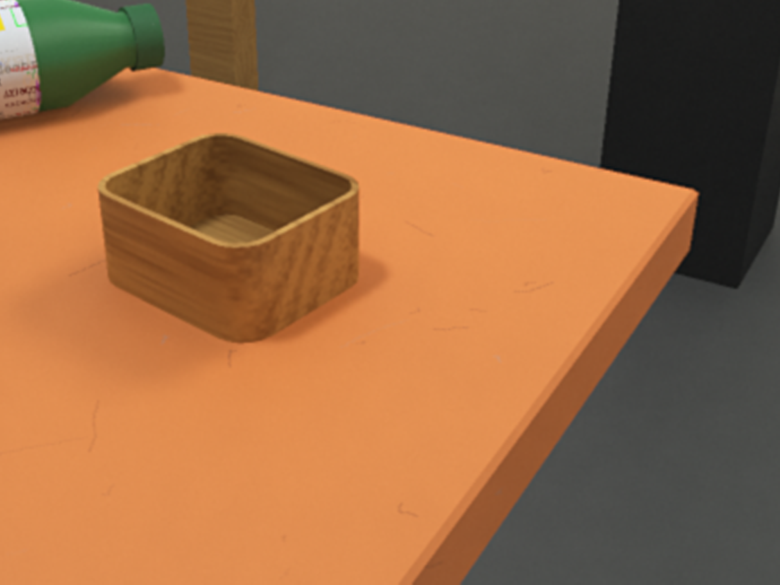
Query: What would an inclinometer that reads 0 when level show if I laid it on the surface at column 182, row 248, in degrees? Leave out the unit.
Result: 90
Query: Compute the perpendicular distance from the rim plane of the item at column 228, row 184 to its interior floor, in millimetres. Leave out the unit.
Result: 33
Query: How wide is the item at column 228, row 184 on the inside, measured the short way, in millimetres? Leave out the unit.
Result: 59
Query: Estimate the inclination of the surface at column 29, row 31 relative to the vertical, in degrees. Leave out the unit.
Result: 43
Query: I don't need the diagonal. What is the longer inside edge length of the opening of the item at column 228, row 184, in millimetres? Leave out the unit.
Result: 70
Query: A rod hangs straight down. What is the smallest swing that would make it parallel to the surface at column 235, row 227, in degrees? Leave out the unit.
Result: 89
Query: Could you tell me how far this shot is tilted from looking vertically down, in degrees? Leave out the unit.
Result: 59
